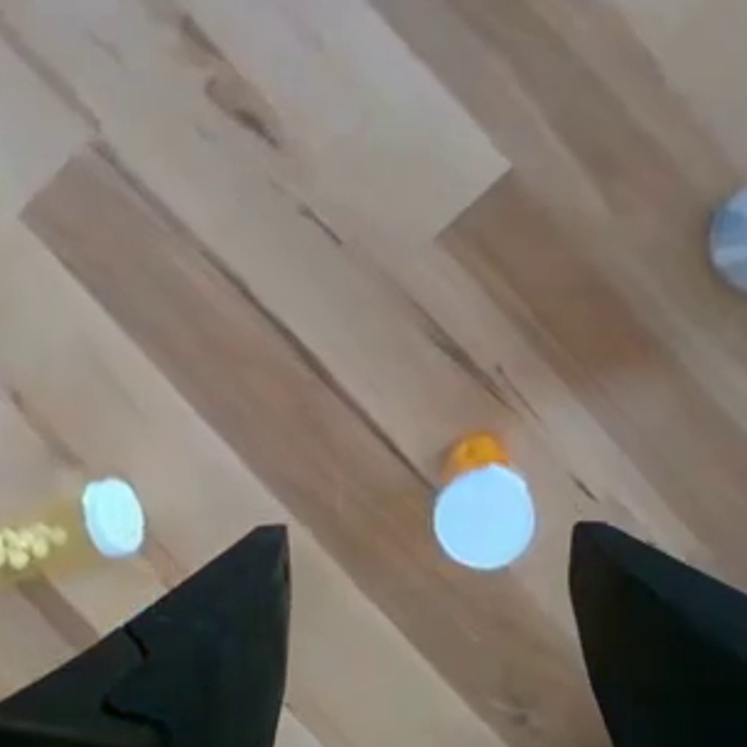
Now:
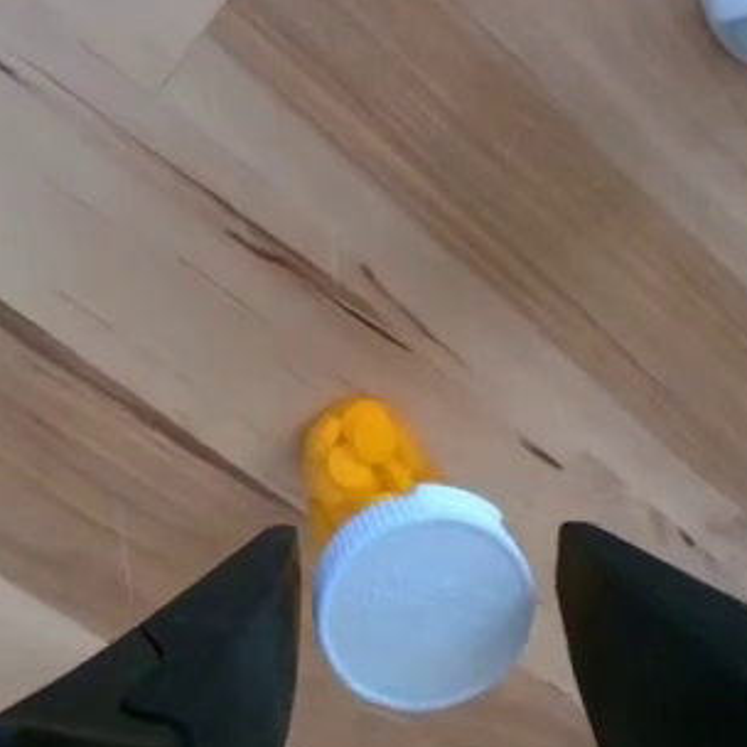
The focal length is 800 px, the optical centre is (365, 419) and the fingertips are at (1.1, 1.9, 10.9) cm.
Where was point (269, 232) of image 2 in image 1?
[453, 340]
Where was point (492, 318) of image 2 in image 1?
[567, 406]
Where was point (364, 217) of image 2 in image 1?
[505, 340]
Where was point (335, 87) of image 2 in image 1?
[500, 272]
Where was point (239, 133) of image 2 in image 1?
[446, 289]
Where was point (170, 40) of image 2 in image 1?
[420, 240]
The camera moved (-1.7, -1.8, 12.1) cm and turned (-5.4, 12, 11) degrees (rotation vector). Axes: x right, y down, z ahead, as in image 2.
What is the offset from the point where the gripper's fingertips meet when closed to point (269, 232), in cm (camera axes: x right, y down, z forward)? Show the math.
Same point in image 1: (453, 340)
Lens distortion: small
Corrected for the turn = (453, 340) rotated by (5.4, -12, -11) degrees = (261, 264)
Parallax in y = 264 - 232 = 32 px
Pixels from centre = 264 - 419 = -155 px
Depth = (focal length * move down - pixels from centre * move ahead) / parallax = (800 * (-1.8) - (-155) * 12.1) / 32 = (-1440 - (-1875.5)) / 32 = 435.5 / 32 = 13.6 cm
Right of the camera = (x - centre x) * depth / focal length = (269 - 365) * 13.6 / 800 = -1.6 cm
Down from the camera = (y - centre y) * depth / focal length = (232 - 419) * 13.6 / 800 = -3.2 cm
Offset = (right, down, depth) - fingertips = (-1.6, -3.2, 13.6) - (1.1, 1.9, 10.9) = (-2.7, -5.1, 2.7) cm
If I closed now, would that point be between the fingertips? no
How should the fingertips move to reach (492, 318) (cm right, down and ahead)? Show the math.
Same point in image 1: (567, 406)
Lens distortion: small
Corrected for the turn = (567, 406) rotated by (5.4, -12, -11) degrees = (384, 310)
Parallax in x = 384 - 492 = -108 px
Pixels from centre = 384 - 365 = 19 px
Depth = (focal length * move right - pixels from centre * move ahead) / parallax = (800 * (-1.7) - 19 * 12.1) / (-108) = (-1360 - 229.9) / (-108) = -1589.9 / (-108) = 14.7 cm
Right of the camera = (x - centre x) * depth / focal length = (492 - 365) * 14.7 / 800 = 2.3 cm
Down from the camera = (y - centre y) * depth / focal length = (318 - 419) * 14.7 / 800 = -1.9 cm
Offset = (right, down, depth) - fingertips = (2.3, -1.9, 14.7) - (1.1, 1.9, 10.9) = (1.2, -3.8, 3.8) cm
If I closed now, would that point be between the fingertips? no
